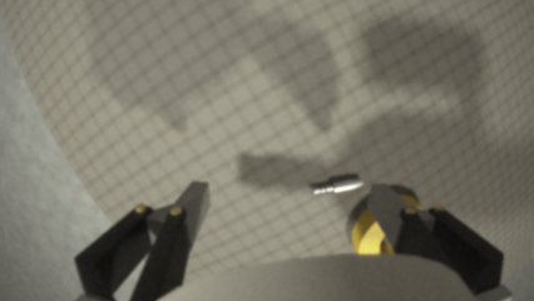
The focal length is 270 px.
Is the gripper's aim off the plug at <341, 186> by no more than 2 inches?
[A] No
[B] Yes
[B]

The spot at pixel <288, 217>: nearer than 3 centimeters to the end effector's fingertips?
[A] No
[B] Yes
[A]

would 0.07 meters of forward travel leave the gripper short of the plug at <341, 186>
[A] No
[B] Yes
[A]

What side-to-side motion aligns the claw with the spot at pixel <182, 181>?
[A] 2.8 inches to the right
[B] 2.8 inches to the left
[B]

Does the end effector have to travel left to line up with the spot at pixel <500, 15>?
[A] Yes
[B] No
[B]

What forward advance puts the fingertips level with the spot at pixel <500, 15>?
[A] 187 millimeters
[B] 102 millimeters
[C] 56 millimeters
[C]

